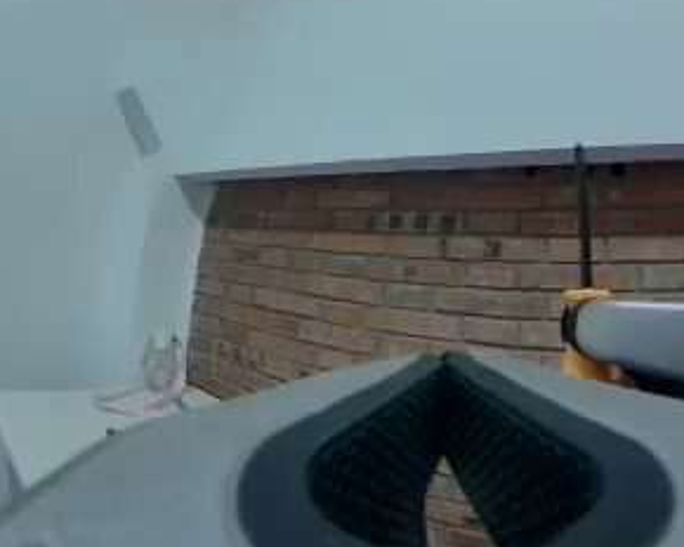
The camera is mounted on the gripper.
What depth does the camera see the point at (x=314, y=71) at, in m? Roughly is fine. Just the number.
0.86

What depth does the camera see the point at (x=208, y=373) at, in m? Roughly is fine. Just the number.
1.19

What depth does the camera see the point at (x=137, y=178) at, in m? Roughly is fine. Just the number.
1.18

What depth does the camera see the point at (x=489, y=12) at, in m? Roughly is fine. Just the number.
0.61

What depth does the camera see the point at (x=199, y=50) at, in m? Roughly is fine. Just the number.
1.21

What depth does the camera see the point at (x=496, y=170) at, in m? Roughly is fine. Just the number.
0.72

